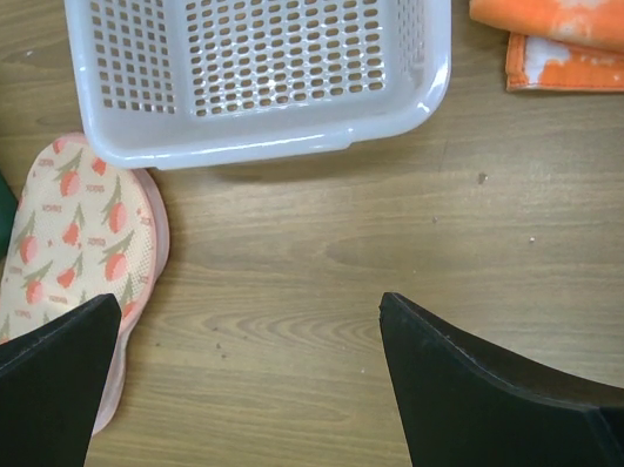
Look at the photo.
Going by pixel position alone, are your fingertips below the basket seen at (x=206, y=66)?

yes

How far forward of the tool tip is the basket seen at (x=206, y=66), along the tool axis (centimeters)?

about 31.9 centimeters

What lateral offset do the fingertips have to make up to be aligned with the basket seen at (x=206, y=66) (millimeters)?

46 millimeters to the left

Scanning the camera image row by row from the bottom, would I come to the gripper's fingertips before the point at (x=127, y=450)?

no

